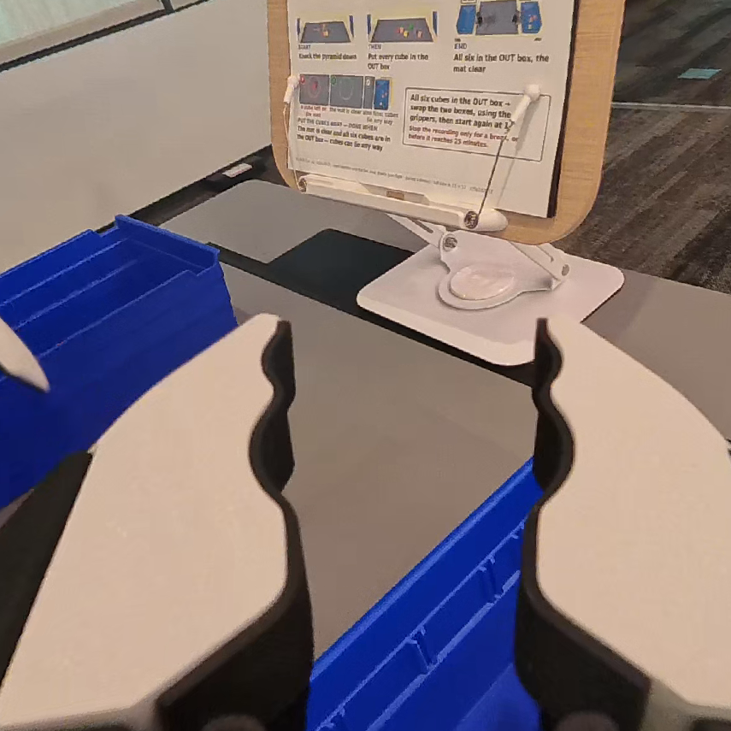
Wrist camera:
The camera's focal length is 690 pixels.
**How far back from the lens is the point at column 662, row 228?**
204.7 centimeters.

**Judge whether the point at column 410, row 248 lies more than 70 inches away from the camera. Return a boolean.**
False

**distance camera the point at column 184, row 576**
7.7 centimeters.

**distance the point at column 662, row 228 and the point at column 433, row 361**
174.5 centimeters.

